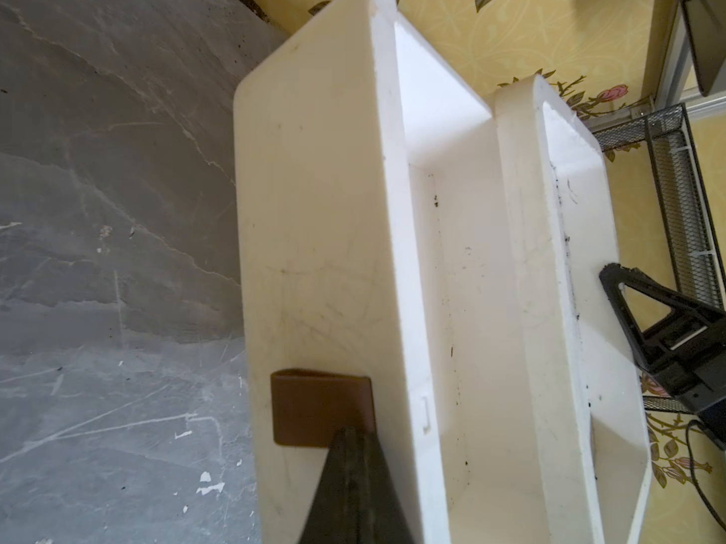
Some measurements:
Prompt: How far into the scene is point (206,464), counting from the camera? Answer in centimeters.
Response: Its depth is about 26.4 cm.

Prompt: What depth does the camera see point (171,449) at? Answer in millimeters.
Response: Around 244 mm.

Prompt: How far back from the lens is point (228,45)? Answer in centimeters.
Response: Maybe 31.8 cm.

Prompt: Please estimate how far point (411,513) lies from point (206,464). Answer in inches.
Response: I'd say 9.5 in.

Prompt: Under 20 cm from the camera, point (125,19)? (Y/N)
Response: N

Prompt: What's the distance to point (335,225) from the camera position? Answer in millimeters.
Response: That's 95 mm.

